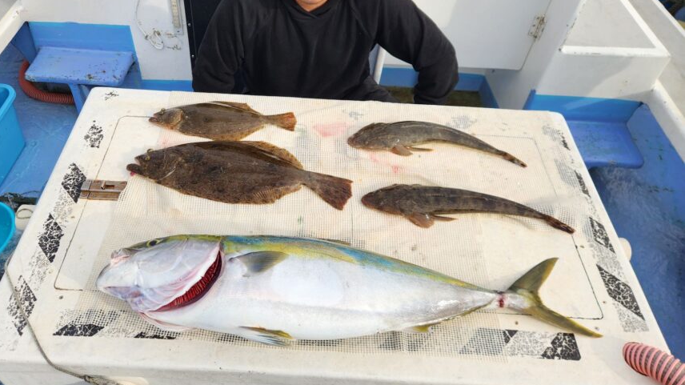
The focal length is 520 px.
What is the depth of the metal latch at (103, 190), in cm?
113.6
